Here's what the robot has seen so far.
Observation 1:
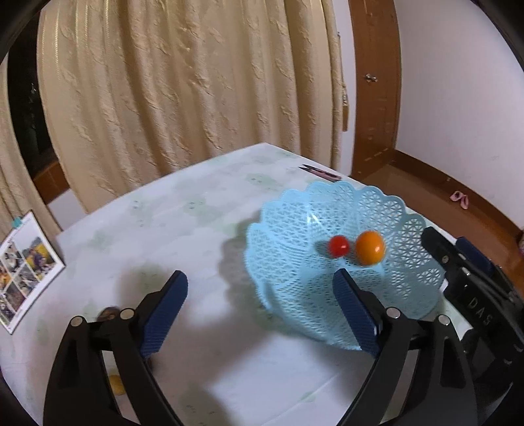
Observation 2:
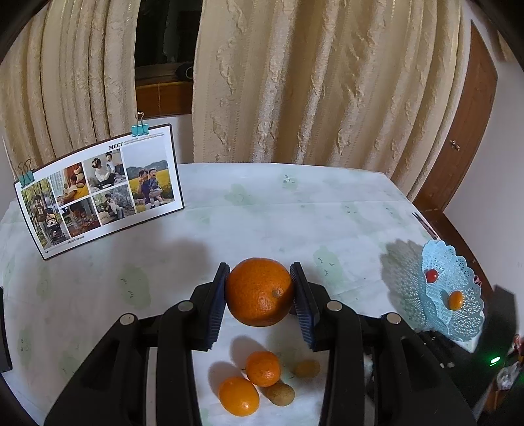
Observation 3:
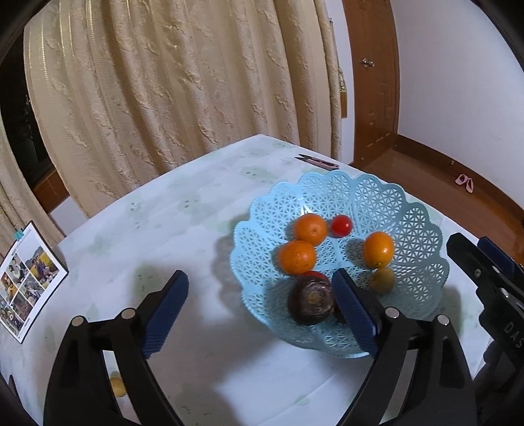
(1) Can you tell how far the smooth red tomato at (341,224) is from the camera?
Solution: Approx. 22.0 centimetres.
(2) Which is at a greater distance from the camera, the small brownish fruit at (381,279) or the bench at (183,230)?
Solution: The bench.
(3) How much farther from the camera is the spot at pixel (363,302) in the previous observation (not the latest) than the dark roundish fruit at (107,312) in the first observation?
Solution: 7.0 centimetres.
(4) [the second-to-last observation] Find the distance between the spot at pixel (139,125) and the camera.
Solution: Approx. 23.1 centimetres.
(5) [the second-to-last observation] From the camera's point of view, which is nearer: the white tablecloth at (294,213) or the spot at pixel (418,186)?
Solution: The white tablecloth at (294,213).
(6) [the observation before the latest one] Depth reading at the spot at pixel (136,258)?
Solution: Approx. 24.2 centimetres.
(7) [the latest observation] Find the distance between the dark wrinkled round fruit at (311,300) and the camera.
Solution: Approx. 14.4 centimetres.
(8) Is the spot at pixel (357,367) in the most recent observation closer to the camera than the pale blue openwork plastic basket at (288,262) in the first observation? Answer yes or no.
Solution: Yes.
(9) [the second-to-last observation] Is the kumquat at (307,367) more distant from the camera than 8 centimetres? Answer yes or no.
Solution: Yes.
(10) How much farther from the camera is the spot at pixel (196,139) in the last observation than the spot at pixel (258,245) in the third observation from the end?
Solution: 43.7 centimetres.
